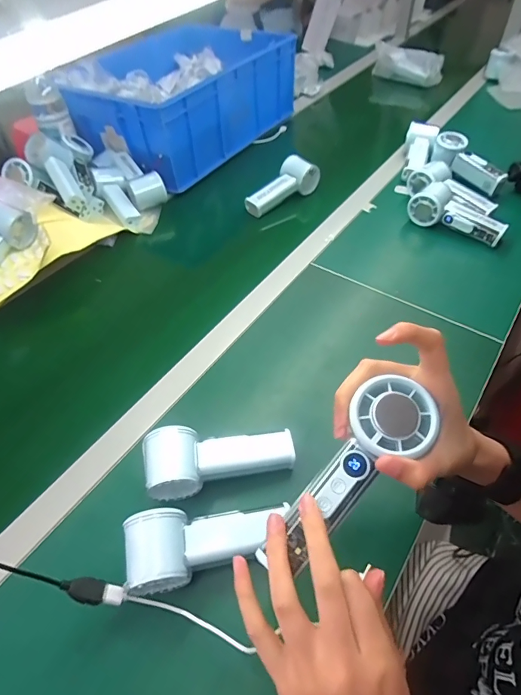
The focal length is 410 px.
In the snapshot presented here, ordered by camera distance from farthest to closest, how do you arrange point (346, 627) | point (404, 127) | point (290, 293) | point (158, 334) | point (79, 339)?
point (404, 127) → point (158, 334) → point (79, 339) → point (290, 293) → point (346, 627)

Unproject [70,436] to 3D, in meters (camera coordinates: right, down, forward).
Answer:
(-0.386, 0.182, 0.828)

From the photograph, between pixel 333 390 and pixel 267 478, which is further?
pixel 333 390

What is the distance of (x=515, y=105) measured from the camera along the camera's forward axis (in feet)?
3.440

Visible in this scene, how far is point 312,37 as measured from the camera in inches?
50.00

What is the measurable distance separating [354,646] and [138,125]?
828mm

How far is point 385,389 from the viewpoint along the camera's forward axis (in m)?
0.277

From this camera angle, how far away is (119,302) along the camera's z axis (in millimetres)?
839

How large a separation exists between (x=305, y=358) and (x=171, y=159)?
0.496m

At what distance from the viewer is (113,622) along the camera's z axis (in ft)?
1.159

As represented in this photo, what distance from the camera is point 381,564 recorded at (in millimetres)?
353

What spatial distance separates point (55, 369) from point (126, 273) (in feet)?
0.769

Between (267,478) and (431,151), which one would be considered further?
(431,151)

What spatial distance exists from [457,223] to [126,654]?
2.373 ft

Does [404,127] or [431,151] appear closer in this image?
[431,151]

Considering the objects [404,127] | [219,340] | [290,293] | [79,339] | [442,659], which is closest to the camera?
[442,659]

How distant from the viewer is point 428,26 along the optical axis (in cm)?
179.0

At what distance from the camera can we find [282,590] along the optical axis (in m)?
0.227

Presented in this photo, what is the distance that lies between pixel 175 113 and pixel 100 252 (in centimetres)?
29.0

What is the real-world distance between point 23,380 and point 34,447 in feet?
0.436

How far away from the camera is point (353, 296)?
61.4cm

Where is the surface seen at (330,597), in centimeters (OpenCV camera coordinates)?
(3.8, 13.5, 22.1)

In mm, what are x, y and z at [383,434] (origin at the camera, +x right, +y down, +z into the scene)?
(80, 56, 264)
